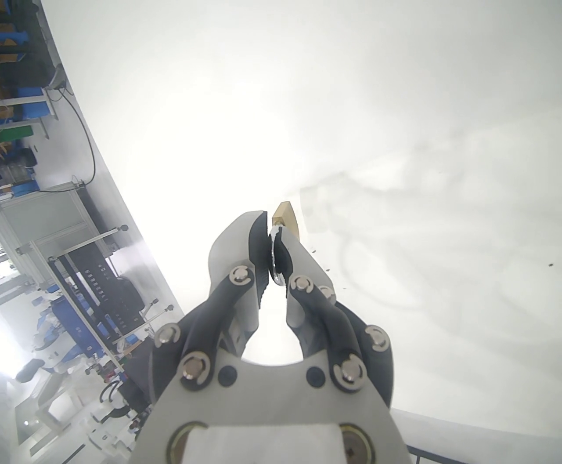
Which is farther from the spot the photo was taken from, point (243, 150) or point (67, 139)? Answer in a sentence.
Answer:
Measured from the camera, the farther of point (243, 150) and point (67, 139) is point (67, 139).
Which is farther from the spot the photo was taken from, point (226, 182) or point (396, 214)? Answer in a sentence.
Answer:
Measured from the camera, the farther of point (226, 182) and point (396, 214) is point (226, 182).
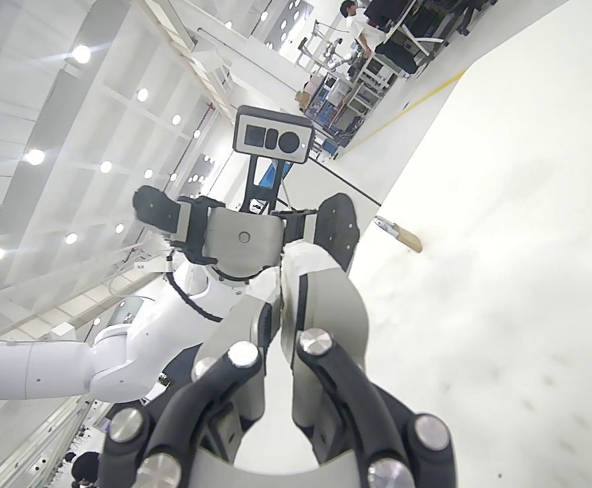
Which is farther from the spot the photo was taken from, point (450, 304) or the lock located at (400, 234)? Answer in a sentence.
Answer:
Measured from the camera, the farther of point (450, 304) and the lock located at (400, 234) is the lock located at (400, 234).
Which is farther from the spot the photo was taken from, point (465, 150) or point (433, 456)? Answer in a sentence.
Answer:
Measured from the camera, the farther of point (465, 150) and point (433, 456) is point (465, 150).
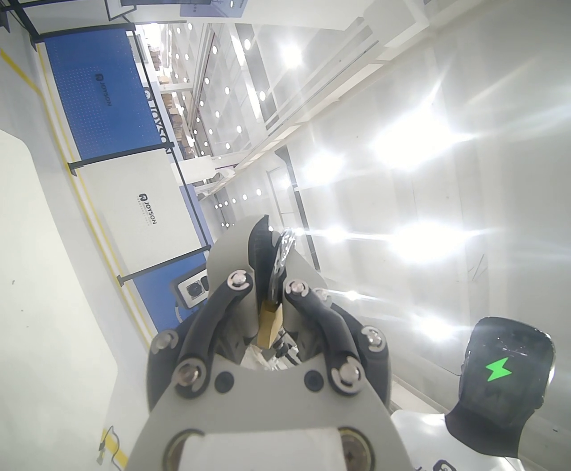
Which is farther from the spot the photo was taken from, point (296, 125) or point (158, 266)? Answer in a sentence.
Answer:
Measured from the camera, the farther of point (296, 125) and point (158, 266) is point (296, 125).
Which is farther from the spot the photo was taken from, point (510, 202) or point (253, 173)? Answer in a sentence.
Answer:
Measured from the camera, the farther of point (510, 202) and point (253, 173) is point (253, 173).
